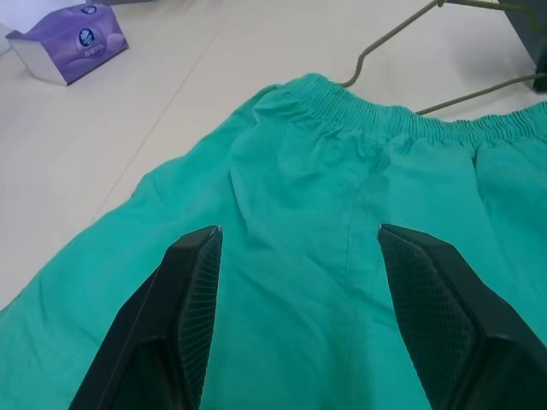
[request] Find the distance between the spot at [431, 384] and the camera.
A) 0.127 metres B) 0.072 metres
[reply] B
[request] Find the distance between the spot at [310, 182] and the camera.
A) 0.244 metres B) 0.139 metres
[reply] A
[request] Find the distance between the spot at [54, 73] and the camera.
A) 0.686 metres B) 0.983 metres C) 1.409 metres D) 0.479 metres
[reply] D
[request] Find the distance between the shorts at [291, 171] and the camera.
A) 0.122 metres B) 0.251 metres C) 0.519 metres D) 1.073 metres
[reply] B
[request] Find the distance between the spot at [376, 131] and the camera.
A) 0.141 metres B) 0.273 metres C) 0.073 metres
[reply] B
